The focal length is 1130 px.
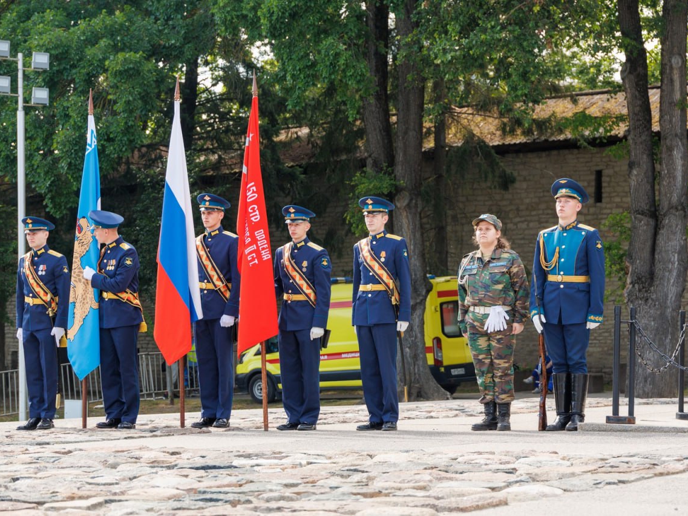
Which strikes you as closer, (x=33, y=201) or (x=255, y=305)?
(x=255, y=305)

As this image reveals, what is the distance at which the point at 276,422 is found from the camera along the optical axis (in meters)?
10.7

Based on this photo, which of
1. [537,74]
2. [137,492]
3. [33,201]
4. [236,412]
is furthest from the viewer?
[33,201]

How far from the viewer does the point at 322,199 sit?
2568 cm

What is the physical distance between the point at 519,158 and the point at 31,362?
17.7 m

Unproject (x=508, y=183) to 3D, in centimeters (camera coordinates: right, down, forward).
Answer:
(364, -165, 2503)

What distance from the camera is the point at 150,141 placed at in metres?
24.4

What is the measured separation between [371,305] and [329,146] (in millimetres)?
15098

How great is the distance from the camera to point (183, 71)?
76.8ft

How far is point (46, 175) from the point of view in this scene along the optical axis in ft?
70.4

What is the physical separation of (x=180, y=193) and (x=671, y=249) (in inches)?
368

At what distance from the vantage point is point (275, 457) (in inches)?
278

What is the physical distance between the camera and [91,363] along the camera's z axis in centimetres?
993

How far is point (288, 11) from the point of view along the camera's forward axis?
1741cm

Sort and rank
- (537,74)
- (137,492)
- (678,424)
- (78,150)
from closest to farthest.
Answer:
(137,492)
(678,424)
(537,74)
(78,150)

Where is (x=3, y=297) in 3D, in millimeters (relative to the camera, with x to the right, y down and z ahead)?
(-7228, 849, 23896)

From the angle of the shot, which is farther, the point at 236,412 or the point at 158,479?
the point at 236,412

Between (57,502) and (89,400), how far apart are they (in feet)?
51.2

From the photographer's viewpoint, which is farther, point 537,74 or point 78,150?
point 78,150

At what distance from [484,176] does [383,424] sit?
52.4ft

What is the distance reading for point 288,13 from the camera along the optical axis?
1741 cm

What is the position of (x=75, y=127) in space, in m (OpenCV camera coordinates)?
(-4.96, -2.42, 20.82)

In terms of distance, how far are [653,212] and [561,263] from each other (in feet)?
29.7
